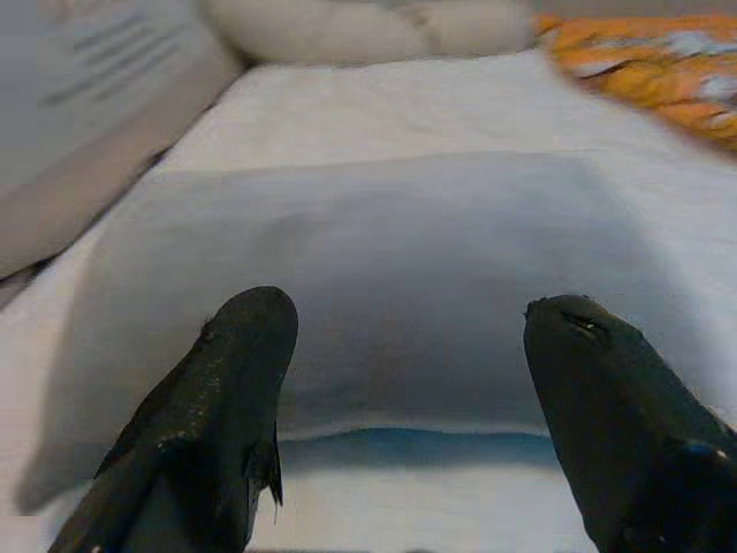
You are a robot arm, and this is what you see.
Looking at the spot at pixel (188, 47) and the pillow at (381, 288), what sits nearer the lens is the pillow at (381, 288).
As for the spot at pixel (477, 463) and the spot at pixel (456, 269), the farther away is the spot at pixel (477, 463).
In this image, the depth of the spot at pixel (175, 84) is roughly 79.9 cm.
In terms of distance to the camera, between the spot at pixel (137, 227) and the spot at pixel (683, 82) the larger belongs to the spot at pixel (683, 82).
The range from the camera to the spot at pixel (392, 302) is 24.5 cm.
